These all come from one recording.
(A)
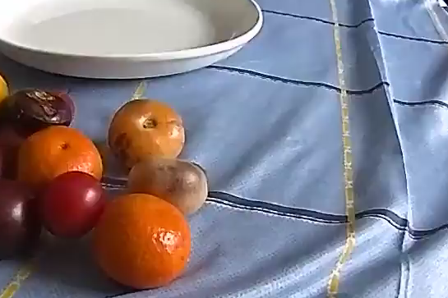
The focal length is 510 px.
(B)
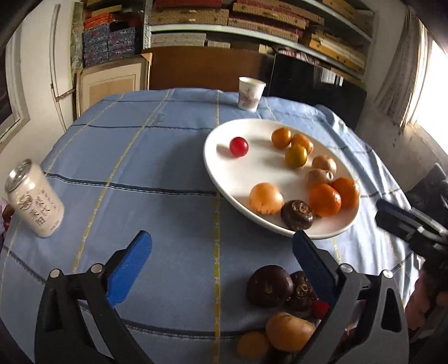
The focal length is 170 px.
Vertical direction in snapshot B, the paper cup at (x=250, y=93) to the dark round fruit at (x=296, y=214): down.
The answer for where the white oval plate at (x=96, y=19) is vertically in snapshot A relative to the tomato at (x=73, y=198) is up.
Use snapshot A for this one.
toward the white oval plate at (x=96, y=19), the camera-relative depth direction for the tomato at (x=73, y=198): farther
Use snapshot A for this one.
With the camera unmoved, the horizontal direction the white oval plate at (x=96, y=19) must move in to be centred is right.
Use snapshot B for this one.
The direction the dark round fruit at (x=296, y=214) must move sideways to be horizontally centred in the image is left.
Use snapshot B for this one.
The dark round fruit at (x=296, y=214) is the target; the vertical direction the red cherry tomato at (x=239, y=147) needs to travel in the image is down.
